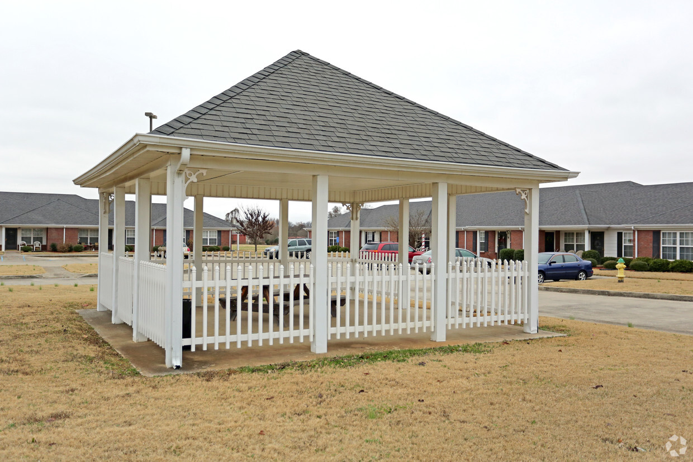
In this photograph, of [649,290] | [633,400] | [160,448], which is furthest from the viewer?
[649,290]

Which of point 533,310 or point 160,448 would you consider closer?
point 160,448

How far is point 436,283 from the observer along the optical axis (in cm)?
934

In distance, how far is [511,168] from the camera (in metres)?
9.56

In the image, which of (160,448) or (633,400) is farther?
(633,400)

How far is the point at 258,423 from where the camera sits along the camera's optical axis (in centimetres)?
516

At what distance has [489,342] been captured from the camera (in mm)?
9477

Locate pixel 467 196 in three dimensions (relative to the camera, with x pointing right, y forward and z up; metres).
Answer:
(10.02, 45.91, 2.82)

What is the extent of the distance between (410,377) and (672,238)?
30.8 metres

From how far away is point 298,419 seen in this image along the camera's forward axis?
17.3ft

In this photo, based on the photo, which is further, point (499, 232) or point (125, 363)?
point (499, 232)

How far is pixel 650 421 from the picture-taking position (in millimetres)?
5375

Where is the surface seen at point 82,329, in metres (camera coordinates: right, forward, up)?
(-4.81, 10.09, -1.80)

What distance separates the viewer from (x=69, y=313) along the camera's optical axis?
1210cm

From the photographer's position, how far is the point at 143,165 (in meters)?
8.54

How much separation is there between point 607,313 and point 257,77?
34.3ft

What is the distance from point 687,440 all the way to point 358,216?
1072cm

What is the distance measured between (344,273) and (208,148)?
8746 millimetres

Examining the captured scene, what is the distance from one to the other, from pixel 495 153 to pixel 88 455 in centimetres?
816

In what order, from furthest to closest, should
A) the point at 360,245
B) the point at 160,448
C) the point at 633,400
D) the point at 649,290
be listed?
the point at 360,245, the point at 649,290, the point at 633,400, the point at 160,448

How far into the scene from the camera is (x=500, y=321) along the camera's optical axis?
10.2m

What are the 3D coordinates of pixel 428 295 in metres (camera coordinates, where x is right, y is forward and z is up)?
(2.58, 17.44, -2.04)

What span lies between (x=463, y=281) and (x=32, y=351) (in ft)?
22.8
